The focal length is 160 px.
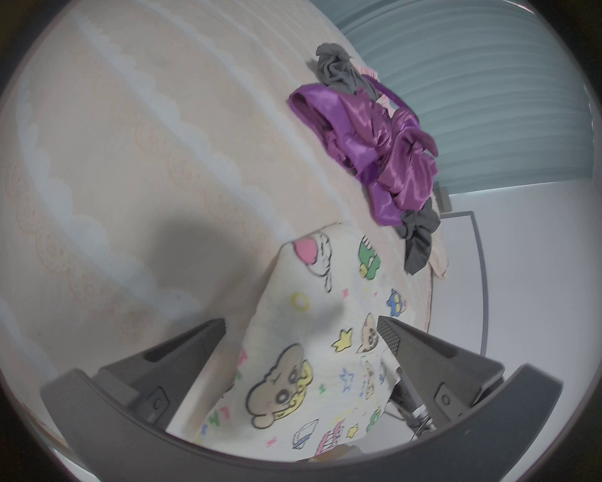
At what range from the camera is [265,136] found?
4.36 inches

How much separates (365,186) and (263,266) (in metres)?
0.208

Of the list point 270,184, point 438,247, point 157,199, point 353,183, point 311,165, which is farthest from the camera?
point 438,247

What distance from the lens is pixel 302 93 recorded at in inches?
4.72

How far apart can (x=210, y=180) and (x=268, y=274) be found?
0.225 feet

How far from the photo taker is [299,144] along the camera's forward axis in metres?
0.137

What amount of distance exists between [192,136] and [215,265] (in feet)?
0.250

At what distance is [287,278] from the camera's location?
0.340ft

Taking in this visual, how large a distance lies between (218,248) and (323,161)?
0.134 m

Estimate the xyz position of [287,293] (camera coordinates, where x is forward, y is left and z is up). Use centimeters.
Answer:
(10.1, 0.9, -3.3)

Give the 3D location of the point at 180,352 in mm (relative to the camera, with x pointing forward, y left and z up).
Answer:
(47, 47, -44)

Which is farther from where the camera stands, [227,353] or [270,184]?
[270,184]

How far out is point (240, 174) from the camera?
0.315 ft

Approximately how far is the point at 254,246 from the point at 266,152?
0.230 ft

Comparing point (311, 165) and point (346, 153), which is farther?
point (346, 153)

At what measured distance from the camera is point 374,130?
16.1 cm

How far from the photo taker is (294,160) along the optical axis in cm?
13.0

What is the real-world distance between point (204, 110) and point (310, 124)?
10.8 centimetres

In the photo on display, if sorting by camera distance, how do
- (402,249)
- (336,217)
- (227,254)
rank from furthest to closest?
(402,249) → (336,217) → (227,254)

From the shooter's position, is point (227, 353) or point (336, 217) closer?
point (227, 353)

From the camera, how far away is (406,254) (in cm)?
39.0

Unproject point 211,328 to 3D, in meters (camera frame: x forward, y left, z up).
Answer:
(0.070, 0.045, -0.044)

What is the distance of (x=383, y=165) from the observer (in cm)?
19.3
